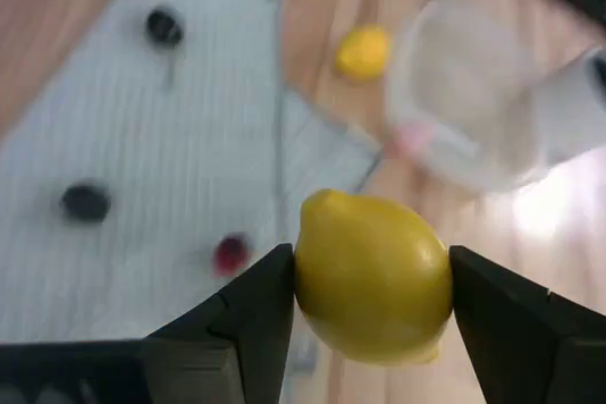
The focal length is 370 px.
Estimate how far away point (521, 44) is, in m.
0.459
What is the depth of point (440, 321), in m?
0.094
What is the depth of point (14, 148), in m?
0.199
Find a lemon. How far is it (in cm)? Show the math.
Pixel: (371, 255)
Edge pixels: (361, 360), (385, 200)
Size in pixels = √((385 - 361)² + (360 - 200)²) = 162 px
True size ≈ 4.2 cm
Distance = focal length × true size / size in pixels = 370 × 4.2 / 162 = 9.6 cm
